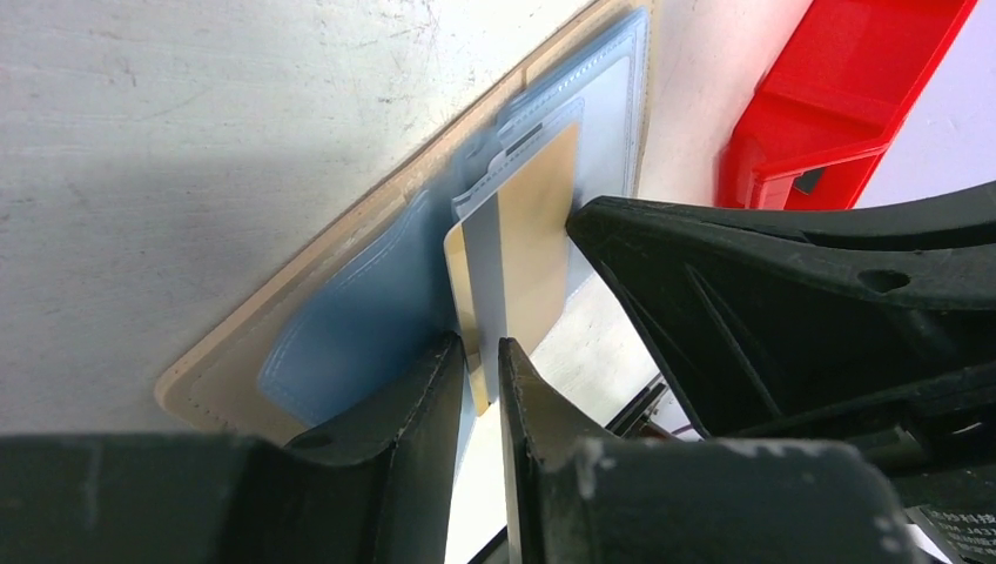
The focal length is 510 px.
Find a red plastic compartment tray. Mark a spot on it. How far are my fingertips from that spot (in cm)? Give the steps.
Where the fingertips would meet: pixel (477, 346), depth ≈ 14.9 cm
Red plastic compartment tray: pixel (866, 47), depth ≈ 30.0 cm
Forward = object depth - fingertip depth = 30.0 - 14.9 = 15.1 cm
Right of the fingertips ≈ 22.7 cm
Down from the fingertips ≈ -16.1 cm
Distance = √(forward² + right² + down²) = √(15.1² + 22.7² + (-16.1)²) = 31.7 cm
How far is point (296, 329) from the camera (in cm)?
10.3
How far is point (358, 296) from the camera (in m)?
0.112
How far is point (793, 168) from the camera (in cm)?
29.6
